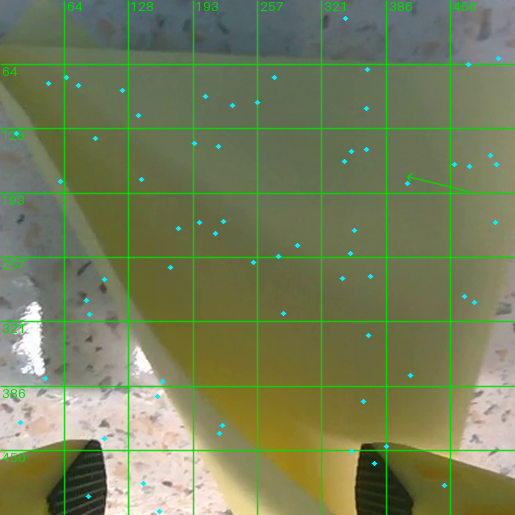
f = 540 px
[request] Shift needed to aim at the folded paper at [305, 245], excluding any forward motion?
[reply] Right 1.3 cm, then up 3.3 cm
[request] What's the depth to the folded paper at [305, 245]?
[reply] 9.6 cm
